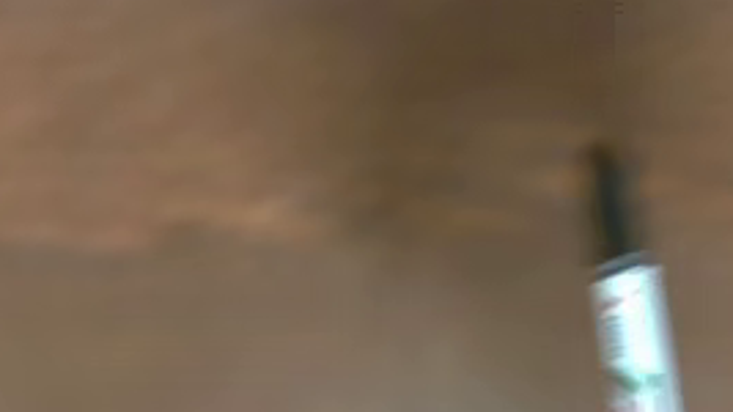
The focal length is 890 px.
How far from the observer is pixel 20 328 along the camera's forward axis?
327 millimetres

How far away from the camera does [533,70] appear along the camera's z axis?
314 mm

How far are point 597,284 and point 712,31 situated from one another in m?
0.099

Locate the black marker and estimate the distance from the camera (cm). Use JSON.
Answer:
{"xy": [643, 396], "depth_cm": 27.1}

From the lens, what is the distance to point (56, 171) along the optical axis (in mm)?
338

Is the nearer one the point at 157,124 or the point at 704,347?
the point at 704,347

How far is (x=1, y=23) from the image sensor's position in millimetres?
355

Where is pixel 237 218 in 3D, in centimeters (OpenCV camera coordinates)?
(-4.4, 0.5, 32.1)

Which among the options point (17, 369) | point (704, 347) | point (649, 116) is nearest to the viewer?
point (704, 347)

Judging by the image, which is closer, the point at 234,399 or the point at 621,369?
the point at 621,369

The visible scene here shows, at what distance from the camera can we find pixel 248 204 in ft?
1.055

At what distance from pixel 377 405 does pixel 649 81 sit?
14.6 centimetres

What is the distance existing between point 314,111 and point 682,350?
152 mm

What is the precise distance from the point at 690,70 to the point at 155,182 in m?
0.193

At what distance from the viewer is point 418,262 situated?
306 mm

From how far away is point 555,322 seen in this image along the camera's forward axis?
29.2cm

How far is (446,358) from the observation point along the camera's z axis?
29.7 centimetres

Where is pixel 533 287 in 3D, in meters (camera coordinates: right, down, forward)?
(0.057, 0.027, 0.297)
